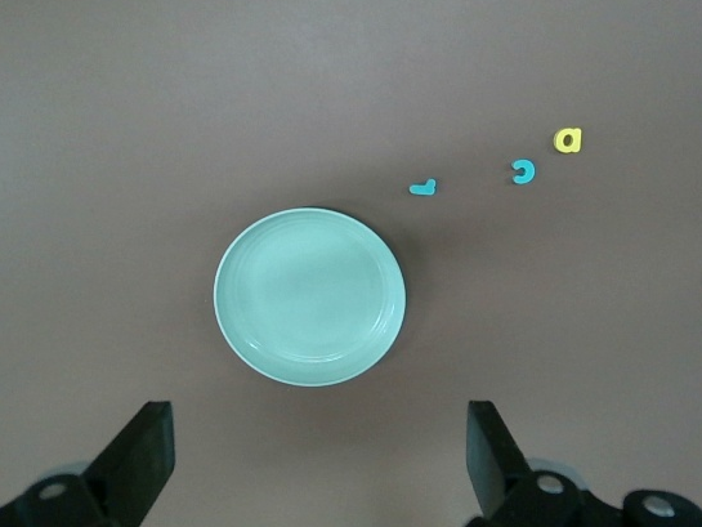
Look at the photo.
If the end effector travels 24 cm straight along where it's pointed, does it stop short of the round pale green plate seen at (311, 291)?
Yes

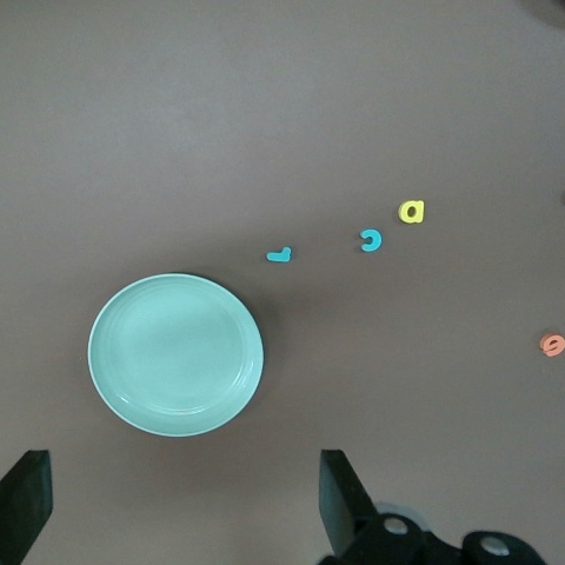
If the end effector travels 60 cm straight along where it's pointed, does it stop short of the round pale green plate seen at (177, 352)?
No

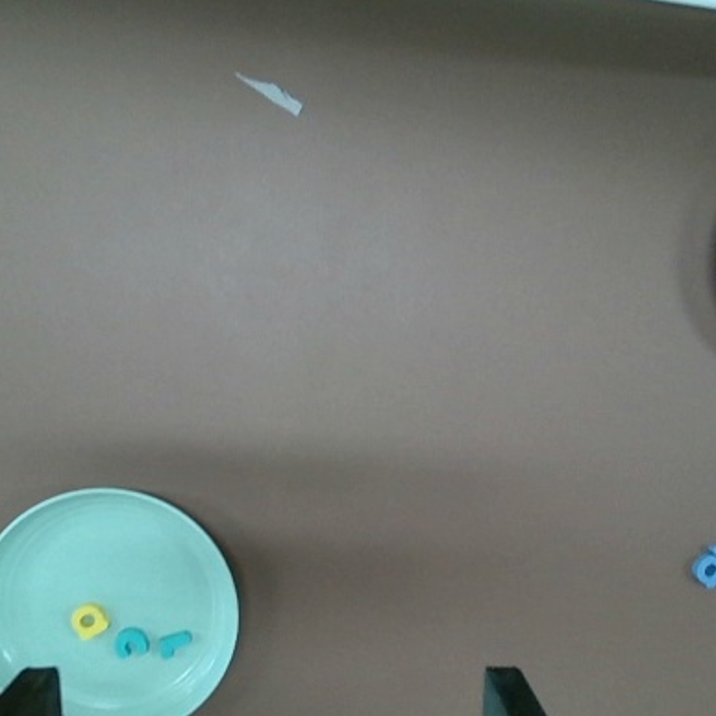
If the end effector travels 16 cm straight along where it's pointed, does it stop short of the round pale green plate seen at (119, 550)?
Yes

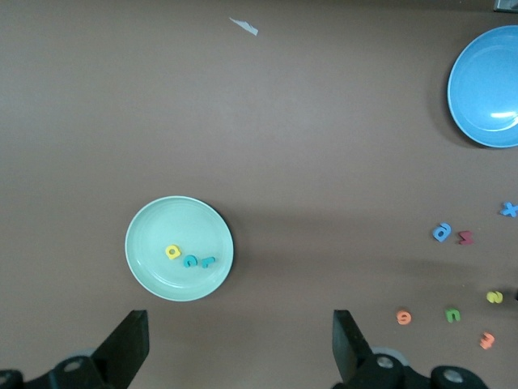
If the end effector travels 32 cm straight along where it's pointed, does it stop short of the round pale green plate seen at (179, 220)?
Yes

